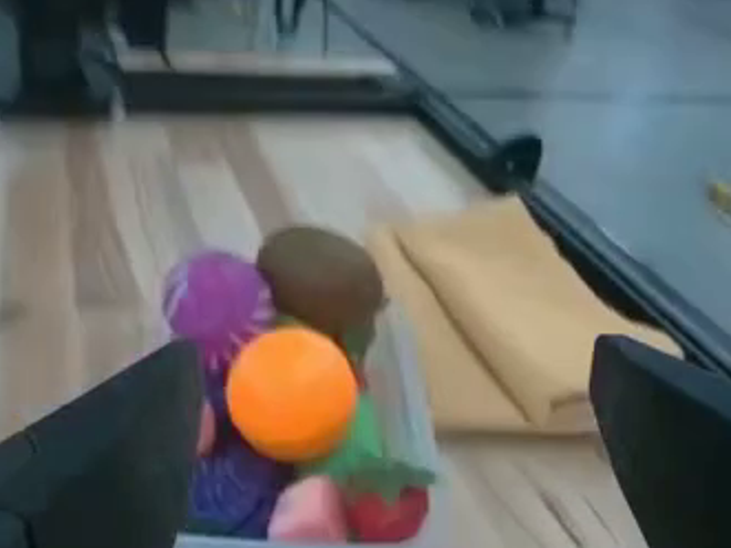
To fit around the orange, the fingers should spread 0.05 m.
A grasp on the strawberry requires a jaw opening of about 0.03 m.
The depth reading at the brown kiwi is 0.33 m.
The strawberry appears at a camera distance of 0.26 m.
